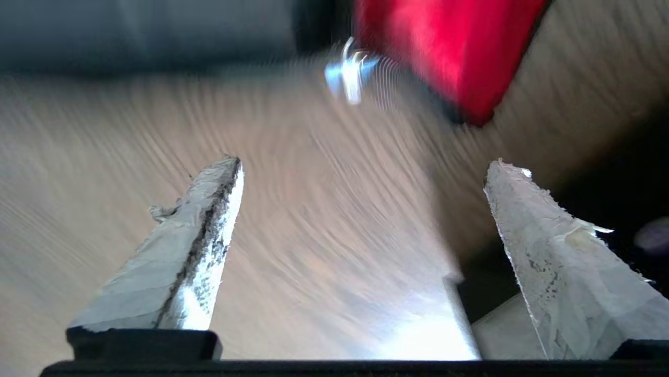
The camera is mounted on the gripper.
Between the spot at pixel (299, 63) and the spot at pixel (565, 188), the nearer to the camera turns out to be the spot at pixel (299, 63).
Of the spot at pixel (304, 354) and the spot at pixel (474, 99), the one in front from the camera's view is the spot at pixel (474, 99).
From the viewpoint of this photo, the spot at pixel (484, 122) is 29.3 cm away.
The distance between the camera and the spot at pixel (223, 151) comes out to 31.4 cm.
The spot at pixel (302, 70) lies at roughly 27.6 cm from the camera.
